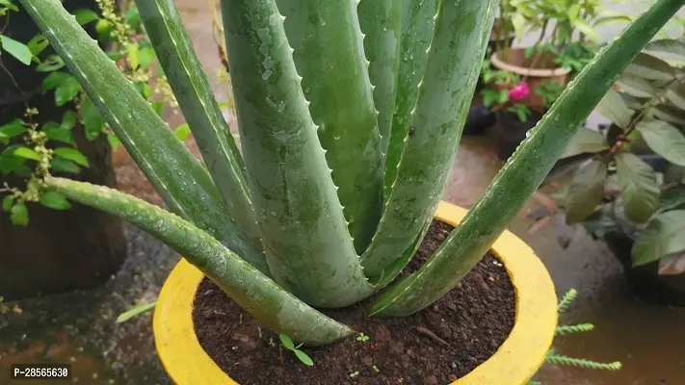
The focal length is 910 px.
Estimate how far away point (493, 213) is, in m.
0.799
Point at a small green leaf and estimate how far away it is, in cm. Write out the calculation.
Position in the image: (637, 187)
Edge pixels: (627, 152), (646, 220)
Size in the image = √((646 - 627)² + (220 - 152)²) = 71 px
Actual size ≈ 8.7 cm
Depth = focal length × actual size / size in the image = 910 × 8.7 / 71 = 111.5 cm
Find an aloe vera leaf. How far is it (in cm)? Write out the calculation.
Position in the image: (214, 263)
Edge pixels: (49, 179), (338, 338)
Size in the image = √((338 - 49)² + (338 - 179)²) = 330 px
Actual size ≈ 27.9 cm
Depth = focal length × actual size / size in the image = 910 × 27.9 / 330 = 76.9 cm
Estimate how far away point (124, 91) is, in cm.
83.3
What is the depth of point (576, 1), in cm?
149.7
